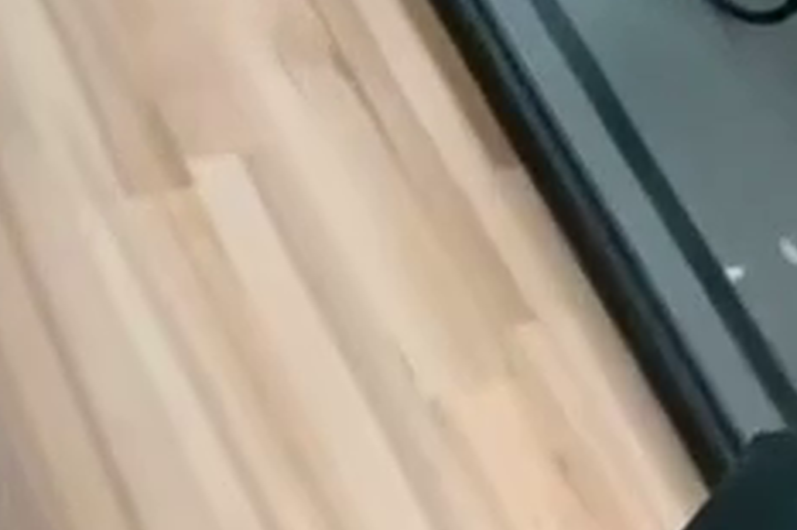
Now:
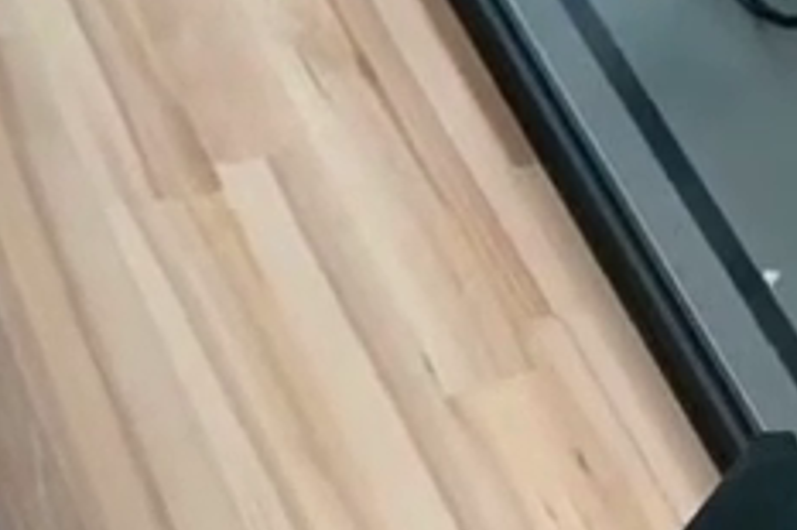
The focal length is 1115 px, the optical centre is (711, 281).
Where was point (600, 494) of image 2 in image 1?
[580, 496]
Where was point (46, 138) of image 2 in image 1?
[10, 132]
